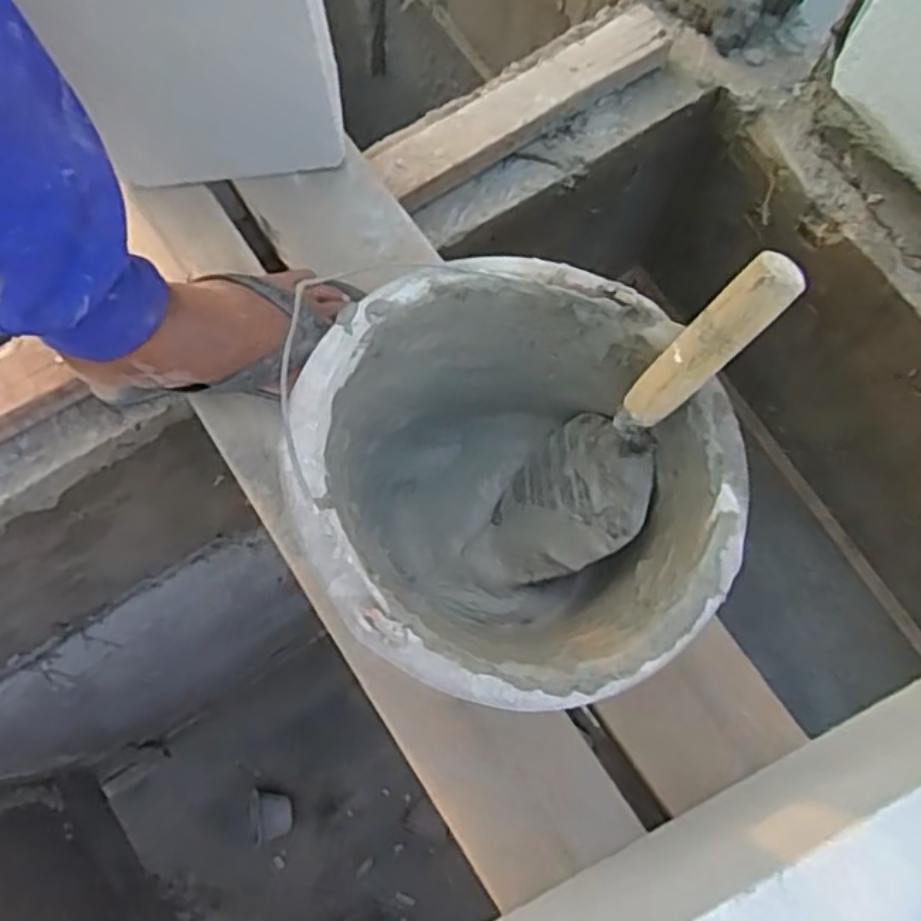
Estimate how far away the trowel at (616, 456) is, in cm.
49.2
